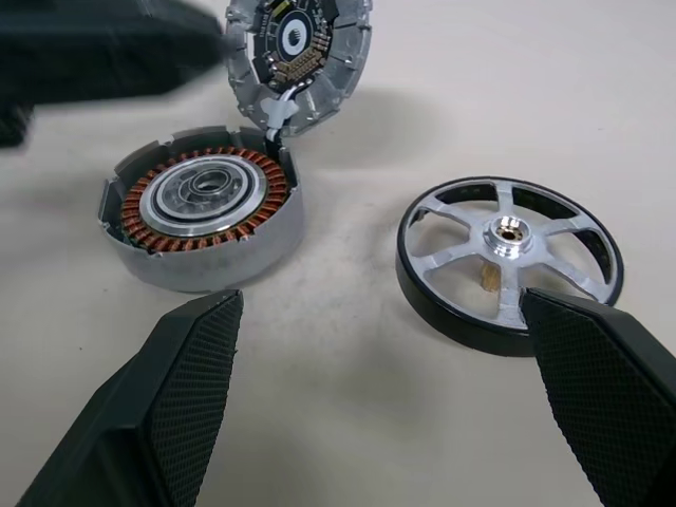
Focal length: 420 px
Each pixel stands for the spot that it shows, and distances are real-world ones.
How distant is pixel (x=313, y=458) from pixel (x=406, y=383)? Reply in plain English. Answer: The Euclidean distance from pixel (x=406, y=383) to pixel (x=313, y=458) measures 42 millimetres.
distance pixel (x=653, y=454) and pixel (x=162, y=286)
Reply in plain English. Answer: The distance from pixel (x=653, y=454) to pixel (x=162, y=286) is 171 millimetres.
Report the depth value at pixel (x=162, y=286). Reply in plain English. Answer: Pixel (x=162, y=286) sits 181 millimetres from the camera.
